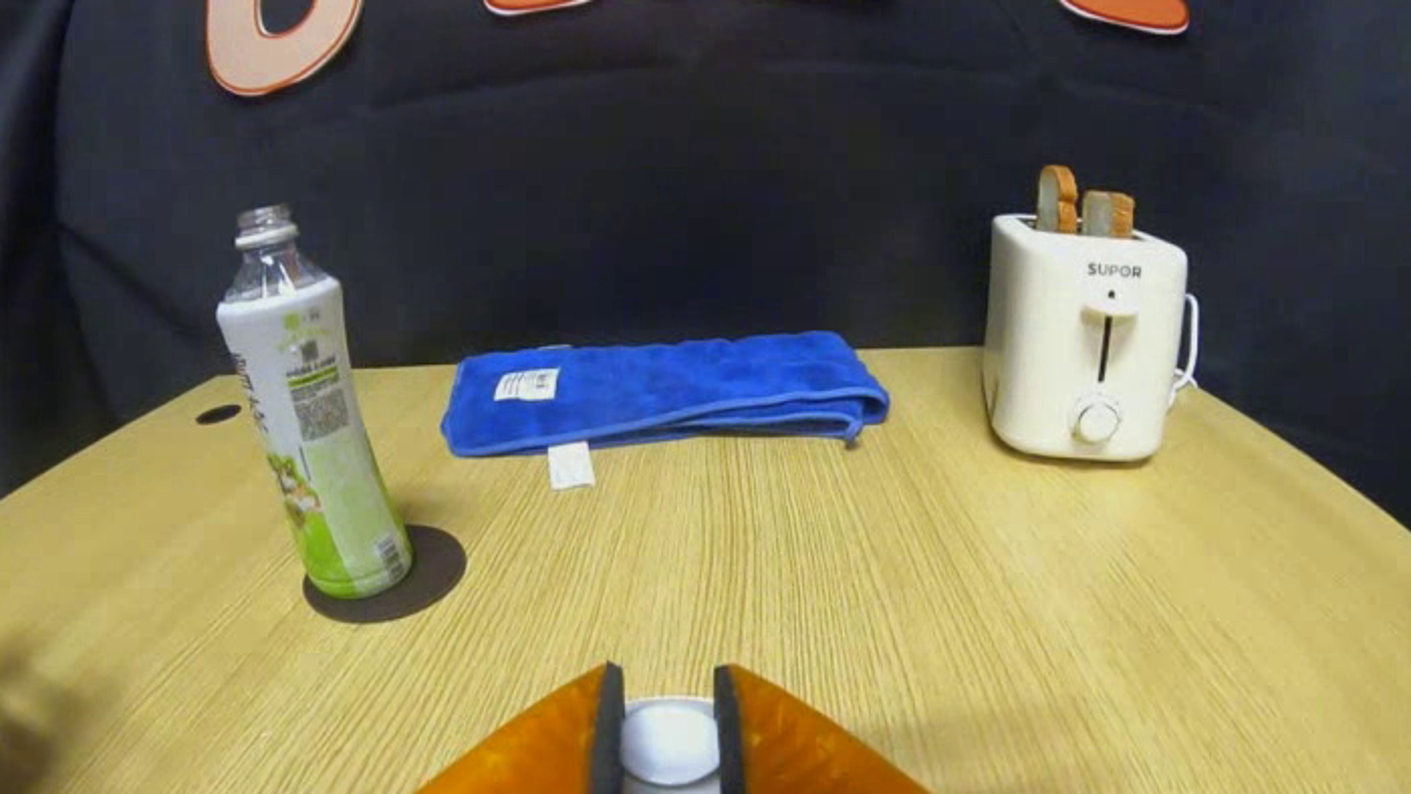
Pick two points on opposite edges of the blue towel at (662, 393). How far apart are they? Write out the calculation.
Physical size ≈ 33.8 cm
Opposite edges: (451, 402), (878, 384)
Apparent size = √((878 − 451)² + (402 − 384)²) = 427 px
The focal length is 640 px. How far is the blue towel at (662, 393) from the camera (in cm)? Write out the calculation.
Distance from the camera = focal length × physical size ÷ apparent size = 640 × 33.8 ÷ 427 = 50.7 cm
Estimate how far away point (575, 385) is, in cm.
51.0
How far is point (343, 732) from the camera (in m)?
0.20
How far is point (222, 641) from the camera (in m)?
0.25
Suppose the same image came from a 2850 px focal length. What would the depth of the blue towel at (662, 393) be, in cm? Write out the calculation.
Distance from the camera = focal length × physical size ÷ apparent size = 2850 × 33.8 ÷ 427 = 225.6 cm
